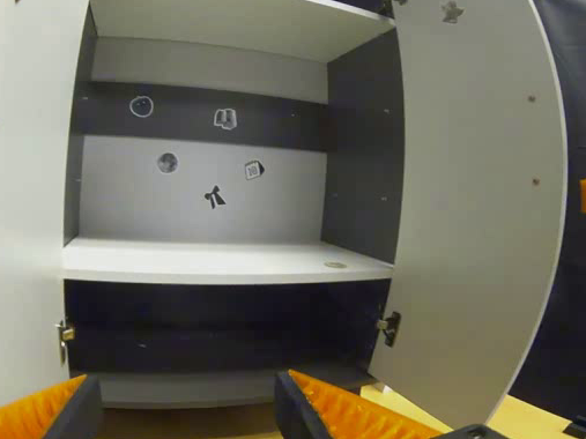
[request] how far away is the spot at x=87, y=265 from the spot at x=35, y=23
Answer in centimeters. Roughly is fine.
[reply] 32
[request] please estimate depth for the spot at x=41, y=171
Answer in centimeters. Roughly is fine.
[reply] 26
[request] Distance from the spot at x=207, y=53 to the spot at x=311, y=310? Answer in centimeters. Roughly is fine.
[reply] 64
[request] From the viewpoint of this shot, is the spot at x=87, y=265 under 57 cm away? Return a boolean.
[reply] true
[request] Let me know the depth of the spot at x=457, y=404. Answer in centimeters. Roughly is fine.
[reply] 39
